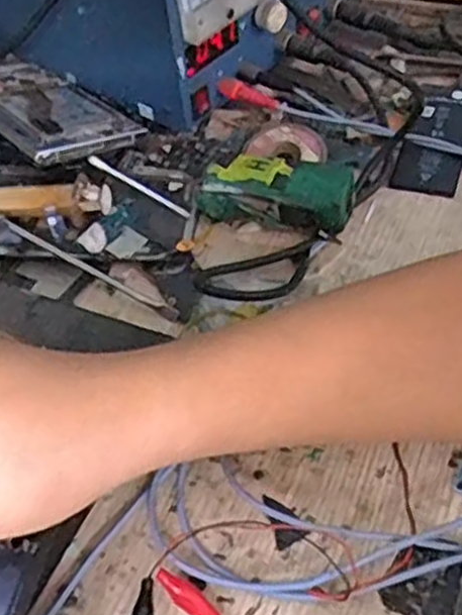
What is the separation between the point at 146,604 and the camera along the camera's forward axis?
333 mm

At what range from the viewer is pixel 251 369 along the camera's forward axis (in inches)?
12.27

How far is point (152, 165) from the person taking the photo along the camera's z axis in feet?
1.62

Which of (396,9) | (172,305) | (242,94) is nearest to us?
(172,305)

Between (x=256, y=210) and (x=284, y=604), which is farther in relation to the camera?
(x=256, y=210)

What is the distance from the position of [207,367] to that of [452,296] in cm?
10.5

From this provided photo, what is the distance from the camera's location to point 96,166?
0.47 meters

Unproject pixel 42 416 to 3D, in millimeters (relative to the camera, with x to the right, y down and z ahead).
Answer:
(-65, 37, 288)

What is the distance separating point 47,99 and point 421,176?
250mm

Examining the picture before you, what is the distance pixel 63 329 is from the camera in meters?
0.41

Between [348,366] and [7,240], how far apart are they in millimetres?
229

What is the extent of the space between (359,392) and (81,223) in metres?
0.21

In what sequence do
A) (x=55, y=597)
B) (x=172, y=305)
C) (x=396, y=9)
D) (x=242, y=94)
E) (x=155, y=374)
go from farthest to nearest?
1. (x=396, y=9)
2. (x=242, y=94)
3. (x=172, y=305)
4. (x=55, y=597)
5. (x=155, y=374)

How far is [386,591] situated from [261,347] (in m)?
0.11

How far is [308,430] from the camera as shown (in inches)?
12.75

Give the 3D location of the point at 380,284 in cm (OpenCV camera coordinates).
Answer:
(6.4, -1.0, 34.3)

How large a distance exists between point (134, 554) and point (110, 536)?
0.01 m

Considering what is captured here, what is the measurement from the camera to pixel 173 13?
45.1cm

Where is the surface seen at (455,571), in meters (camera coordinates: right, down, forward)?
(0.090, 0.105, 0.330)

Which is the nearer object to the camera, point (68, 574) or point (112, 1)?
point (68, 574)

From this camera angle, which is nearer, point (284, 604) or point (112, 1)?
point (284, 604)

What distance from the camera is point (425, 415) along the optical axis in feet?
1.08

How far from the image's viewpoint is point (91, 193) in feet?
1.49
